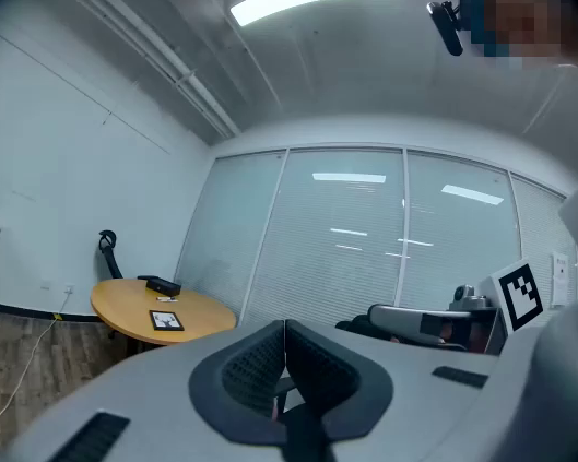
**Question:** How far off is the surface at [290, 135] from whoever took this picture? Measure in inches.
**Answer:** 73.0in

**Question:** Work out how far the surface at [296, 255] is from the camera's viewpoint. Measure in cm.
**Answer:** 137.8cm

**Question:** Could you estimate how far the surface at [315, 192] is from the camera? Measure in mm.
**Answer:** 1497mm

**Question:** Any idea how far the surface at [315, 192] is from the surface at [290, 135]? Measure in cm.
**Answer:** 90.0cm

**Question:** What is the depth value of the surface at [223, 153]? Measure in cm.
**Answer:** 222.4cm

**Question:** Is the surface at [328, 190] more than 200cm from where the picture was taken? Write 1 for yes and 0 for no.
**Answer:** 0

